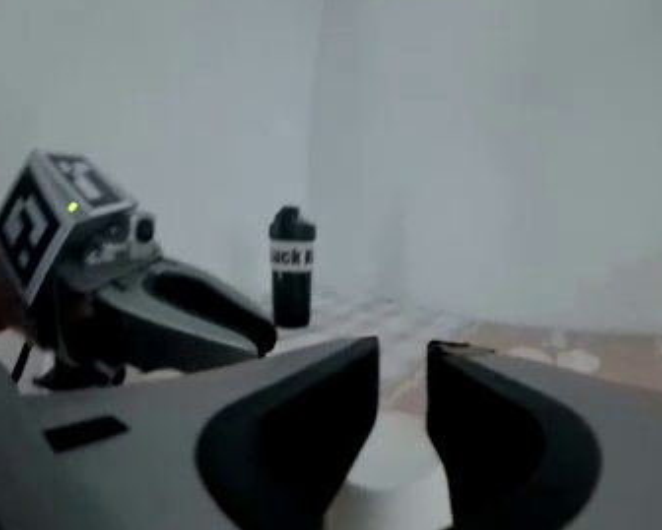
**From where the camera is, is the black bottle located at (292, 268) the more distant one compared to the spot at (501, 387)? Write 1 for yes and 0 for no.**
1

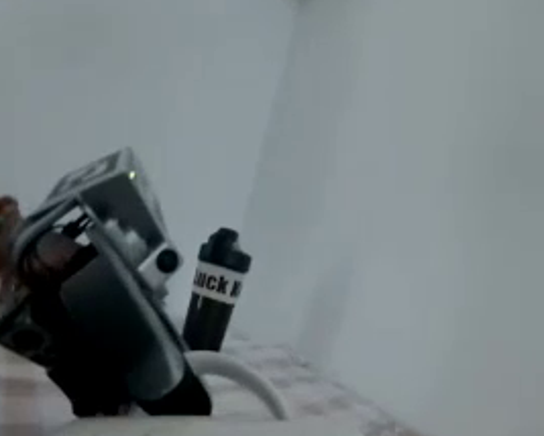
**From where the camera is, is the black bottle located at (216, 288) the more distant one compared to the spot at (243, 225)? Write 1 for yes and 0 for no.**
0

